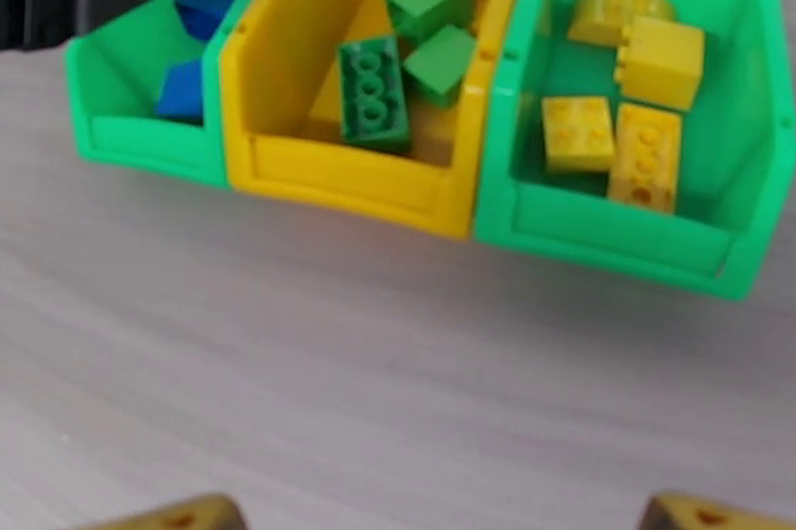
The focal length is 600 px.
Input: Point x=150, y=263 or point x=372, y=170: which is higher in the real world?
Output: Point x=372, y=170
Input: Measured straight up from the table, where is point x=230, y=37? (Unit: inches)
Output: 3.2 inches
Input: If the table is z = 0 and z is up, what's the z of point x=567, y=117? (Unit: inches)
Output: 1.0 inches
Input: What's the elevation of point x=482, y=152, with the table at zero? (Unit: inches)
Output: 2.4 inches
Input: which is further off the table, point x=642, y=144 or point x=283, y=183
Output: Point x=283, y=183
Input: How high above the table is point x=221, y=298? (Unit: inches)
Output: 0.0 inches
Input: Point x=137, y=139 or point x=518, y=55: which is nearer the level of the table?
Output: Point x=137, y=139
